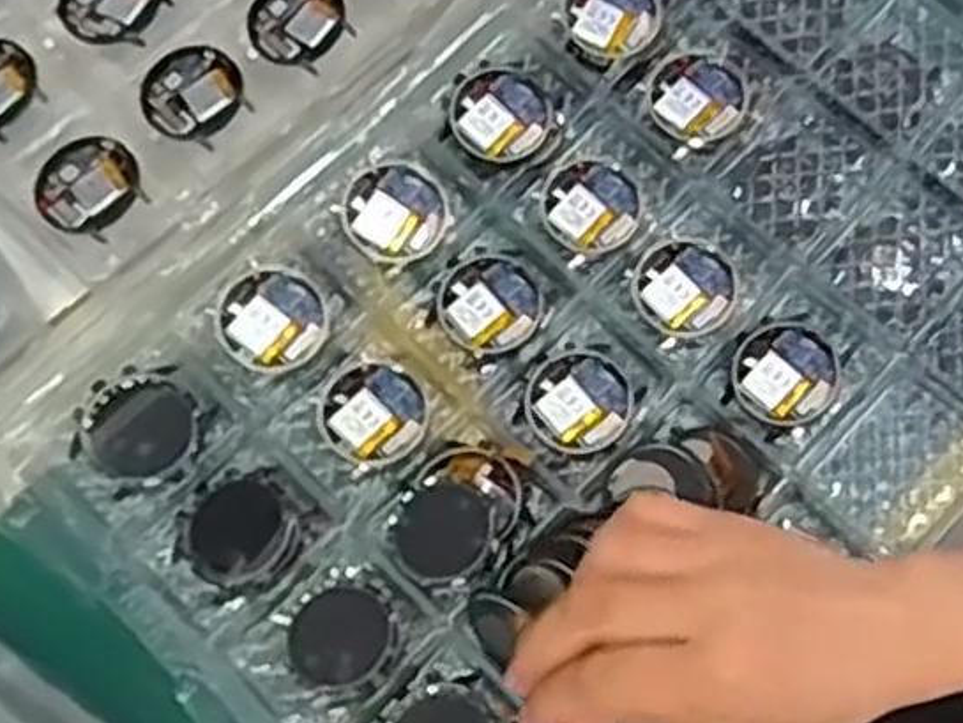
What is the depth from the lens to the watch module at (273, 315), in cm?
48.5
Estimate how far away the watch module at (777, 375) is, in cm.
48.5
